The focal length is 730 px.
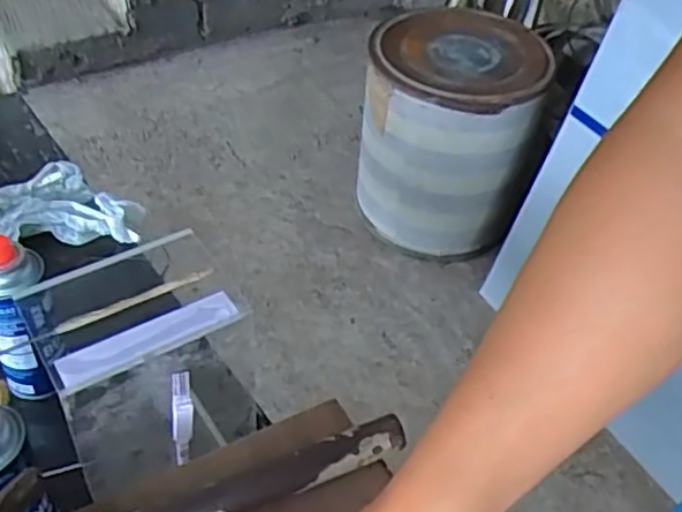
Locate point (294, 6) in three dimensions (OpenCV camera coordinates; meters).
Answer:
(-0.154, -0.823, 2.419)

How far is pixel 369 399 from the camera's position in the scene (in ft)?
4.875

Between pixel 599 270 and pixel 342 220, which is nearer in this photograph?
pixel 599 270

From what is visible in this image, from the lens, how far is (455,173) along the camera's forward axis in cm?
159.3

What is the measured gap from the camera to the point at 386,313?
1.633m

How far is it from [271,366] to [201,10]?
4.090 feet

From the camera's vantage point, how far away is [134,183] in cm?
190.0

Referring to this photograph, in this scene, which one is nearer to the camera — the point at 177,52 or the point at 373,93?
the point at 373,93

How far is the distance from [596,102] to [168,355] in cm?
115.6

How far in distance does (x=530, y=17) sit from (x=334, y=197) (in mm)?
797

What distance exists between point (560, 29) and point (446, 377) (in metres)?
1.020

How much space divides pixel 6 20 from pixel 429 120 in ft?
4.611

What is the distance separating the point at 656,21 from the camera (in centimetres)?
135.9

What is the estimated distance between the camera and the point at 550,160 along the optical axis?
4.955ft

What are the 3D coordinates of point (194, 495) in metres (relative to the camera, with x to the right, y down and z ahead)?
(-0.097, 0.158, 0.482)

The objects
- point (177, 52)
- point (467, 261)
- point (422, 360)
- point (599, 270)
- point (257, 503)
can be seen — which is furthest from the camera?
point (177, 52)

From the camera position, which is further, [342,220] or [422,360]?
[342,220]

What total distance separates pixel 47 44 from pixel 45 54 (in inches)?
1.33

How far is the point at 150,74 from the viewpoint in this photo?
2.216m

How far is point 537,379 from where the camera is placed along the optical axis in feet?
1.121

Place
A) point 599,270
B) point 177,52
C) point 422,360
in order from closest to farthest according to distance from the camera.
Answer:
point 599,270 → point 422,360 → point 177,52

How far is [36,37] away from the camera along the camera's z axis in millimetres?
2090

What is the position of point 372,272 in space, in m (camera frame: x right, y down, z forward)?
(0.074, 0.039, 1.721)
